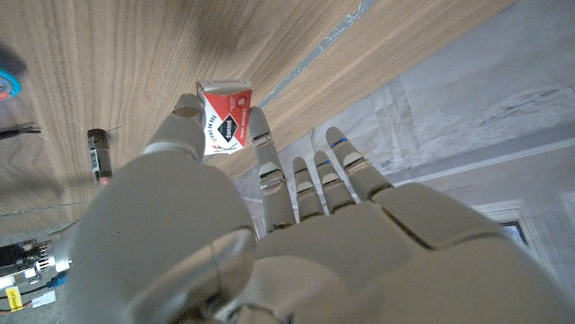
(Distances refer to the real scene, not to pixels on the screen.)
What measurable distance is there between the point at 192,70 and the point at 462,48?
451 millimetres

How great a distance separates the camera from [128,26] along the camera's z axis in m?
0.155

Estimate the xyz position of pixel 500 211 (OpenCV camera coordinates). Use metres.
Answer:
(0.358, 0.066, 0.329)

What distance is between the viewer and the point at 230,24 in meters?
0.183

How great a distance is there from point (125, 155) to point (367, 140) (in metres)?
0.493

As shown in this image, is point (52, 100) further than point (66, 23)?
Yes

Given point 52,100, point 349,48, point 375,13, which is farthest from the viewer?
point 349,48

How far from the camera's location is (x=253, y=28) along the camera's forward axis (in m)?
0.195

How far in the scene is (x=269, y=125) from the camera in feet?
1.454

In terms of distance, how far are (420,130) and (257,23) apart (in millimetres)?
372

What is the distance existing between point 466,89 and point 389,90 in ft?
0.427

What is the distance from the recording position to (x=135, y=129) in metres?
0.283

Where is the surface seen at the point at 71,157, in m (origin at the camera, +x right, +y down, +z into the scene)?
(-0.310, -0.014, 0.293)

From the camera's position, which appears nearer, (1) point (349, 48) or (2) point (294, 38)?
(2) point (294, 38)

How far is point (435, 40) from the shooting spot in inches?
13.37

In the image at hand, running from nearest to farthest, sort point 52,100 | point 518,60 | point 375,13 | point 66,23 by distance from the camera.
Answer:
point 66,23 → point 52,100 → point 375,13 → point 518,60

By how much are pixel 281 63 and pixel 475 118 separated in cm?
34.8

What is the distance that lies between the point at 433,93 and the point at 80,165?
24.94 inches

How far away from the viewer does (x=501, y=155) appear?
32.5 cm

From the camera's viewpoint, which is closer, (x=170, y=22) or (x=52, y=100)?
(x=170, y=22)

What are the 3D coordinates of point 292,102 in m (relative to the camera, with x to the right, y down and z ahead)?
(0.017, -0.112, 0.373)

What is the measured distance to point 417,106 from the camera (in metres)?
0.406

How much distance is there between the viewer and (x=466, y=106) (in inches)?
13.89
